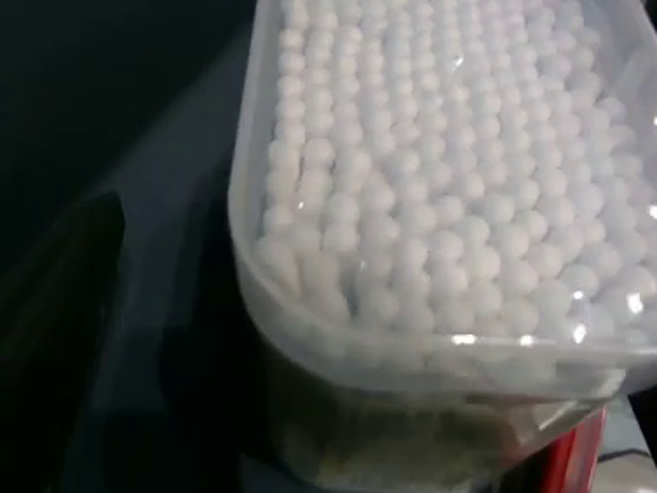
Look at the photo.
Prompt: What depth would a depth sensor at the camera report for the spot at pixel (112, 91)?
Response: 0.197 m

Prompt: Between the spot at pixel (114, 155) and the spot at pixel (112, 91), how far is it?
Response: 0.030 m

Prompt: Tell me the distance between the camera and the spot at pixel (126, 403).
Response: 0.134 m

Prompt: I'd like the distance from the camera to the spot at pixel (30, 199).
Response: 0.172 m

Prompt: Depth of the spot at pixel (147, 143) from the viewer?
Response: 0.185 m

